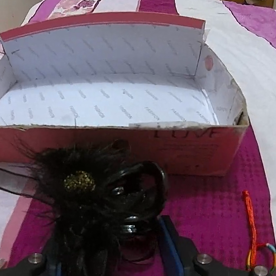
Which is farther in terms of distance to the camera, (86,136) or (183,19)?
(183,19)

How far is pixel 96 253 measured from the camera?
7.5 centimetres

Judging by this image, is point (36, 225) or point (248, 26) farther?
point (248, 26)

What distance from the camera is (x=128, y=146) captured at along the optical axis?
0.118 meters

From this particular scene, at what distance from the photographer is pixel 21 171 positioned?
14.4 cm

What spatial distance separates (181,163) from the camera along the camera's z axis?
5.28 inches

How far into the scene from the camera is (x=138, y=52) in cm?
24.0

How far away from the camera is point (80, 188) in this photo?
0.083m

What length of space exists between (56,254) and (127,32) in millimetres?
234

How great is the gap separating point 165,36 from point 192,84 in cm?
6.9

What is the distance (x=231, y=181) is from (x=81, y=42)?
9.00 inches

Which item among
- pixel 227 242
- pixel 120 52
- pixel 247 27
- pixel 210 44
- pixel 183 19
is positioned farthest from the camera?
pixel 247 27

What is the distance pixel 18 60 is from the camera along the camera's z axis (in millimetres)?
242

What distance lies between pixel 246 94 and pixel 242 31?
551mm

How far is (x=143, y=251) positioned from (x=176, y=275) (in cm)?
3.6

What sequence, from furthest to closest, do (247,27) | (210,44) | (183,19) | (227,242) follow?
(247,27)
(210,44)
(183,19)
(227,242)

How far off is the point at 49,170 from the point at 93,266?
52 mm

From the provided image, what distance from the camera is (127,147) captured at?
116 mm

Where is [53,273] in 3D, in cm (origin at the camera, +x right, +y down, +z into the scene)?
(-3.2, 5.2, 6.0)

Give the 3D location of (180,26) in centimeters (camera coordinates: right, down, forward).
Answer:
(5.1, -13.1, 20.5)

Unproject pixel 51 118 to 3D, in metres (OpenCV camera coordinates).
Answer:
(-0.086, -0.022, 0.190)

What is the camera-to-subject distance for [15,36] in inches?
8.35

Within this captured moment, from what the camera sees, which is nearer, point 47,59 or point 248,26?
point 47,59
